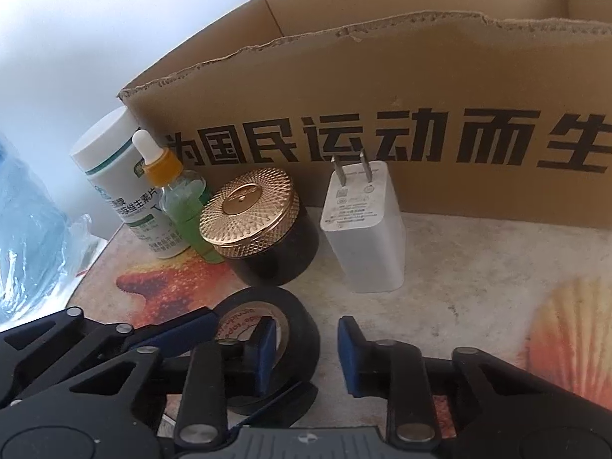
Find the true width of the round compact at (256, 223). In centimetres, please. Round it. 5 centimetres
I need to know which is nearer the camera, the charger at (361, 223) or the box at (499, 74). The box
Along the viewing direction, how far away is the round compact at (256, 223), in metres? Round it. 0.18 metres
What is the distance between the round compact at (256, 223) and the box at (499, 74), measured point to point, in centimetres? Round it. 13 centimetres
